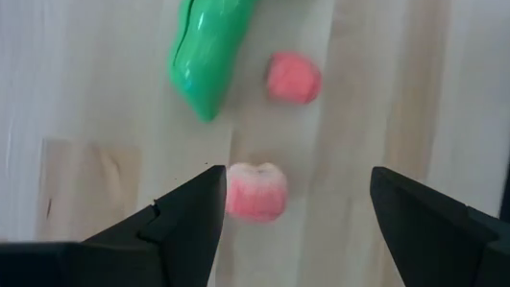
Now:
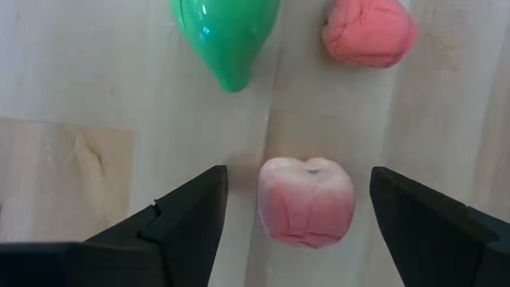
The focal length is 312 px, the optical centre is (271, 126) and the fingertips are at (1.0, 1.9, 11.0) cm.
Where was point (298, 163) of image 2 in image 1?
[252, 166]
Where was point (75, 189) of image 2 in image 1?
[101, 187]
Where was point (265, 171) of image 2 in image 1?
[230, 172]
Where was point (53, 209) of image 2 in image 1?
[85, 202]
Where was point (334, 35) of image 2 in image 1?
[272, 85]
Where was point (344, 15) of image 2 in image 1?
[276, 73]
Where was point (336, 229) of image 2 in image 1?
[276, 209]
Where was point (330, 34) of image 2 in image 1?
[269, 84]
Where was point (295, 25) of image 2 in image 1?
[248, 77]
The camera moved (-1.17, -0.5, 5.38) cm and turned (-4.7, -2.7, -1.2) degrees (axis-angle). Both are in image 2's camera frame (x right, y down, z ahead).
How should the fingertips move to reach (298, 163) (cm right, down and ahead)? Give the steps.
Match in image 1: (252, 166)
Lens distortion: small
Corrected for the turn = (252, 166) rotated by (4.7, 2.7, 1.2) degrees = (266, 140)
Disparity in x = 266 − 298 = -32 px
Pixels from centre = 266 − 271 = -5 px
Depth = (focal length × move right − pixels from centre × move ahead) / disparity = (312 × (-1.17) − (-5) × 5.38) / (-32) = (-365.04 − (-26.9)) / (-32) = -338.14 / (-32) = 10.6 cm
Right of the camera = (x − centre x) × depth / focal length = (298 − 271) × 10.6 / 312 = 0.9 cm
Down from the camera = (y − centre y) × depth / focal length = (163 − 126) × 10.6 / 312 = 1.3 cm
From the fingertips = (right, down, depth) − fingertips = (0.9, 1.3, 10.6) − (1.0, 1.9, 11.0) = (-0.1, -0.6, -0.4) cm
Would the fingertips close on that exact spot? yes
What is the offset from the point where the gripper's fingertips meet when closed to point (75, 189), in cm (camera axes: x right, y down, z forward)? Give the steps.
Match in image 1: (101, 187)
Lens distortion: small
Corrected for the turn = (101, 187) rotated by (4.7, 2.7, 1.2) degrees = (121, 156)
Disparity in x = 121 − 75 = 46 px
Pixels from centre = 121 − 271 = -150 px
Depth = (focal length × move right − pixels from centre × move ahead) / disparity = (312 × (-1.17) − (-150) × 5.38) / 46 = (-365.04 − (-807)) / 46 = 441.96 / 46 = 9.6 cm
Right of the camera = (x − centre x) × depth / focal length = (75 − 271) × 9.6 / 312 = -6.0 cm
Down from the camera = (y − centre y) × depth / focal length = (189 − 126) × 9.6 / 312 = 1.9 cm
From the fingertips = (right, down, depth) − fingertips = (-6.0, 1.9, 9.6) − (1.0, 1.9, 11.0) = (-7.0, 0.0, -1.4) cm
Would the fingertips close on that exact spot? no
